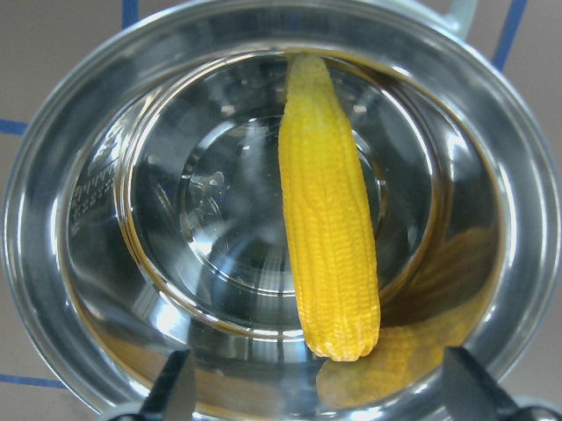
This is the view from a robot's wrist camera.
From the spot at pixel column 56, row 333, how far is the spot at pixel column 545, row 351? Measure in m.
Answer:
0.400 meters
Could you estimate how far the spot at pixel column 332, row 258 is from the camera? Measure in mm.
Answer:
221 millimeters
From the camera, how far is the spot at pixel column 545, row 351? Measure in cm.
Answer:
37.3 centimeters
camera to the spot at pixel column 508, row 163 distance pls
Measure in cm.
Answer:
16.8 centimeters
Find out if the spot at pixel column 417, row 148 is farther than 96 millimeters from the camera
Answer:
yes
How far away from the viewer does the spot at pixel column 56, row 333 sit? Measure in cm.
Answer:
18.9 centimeters
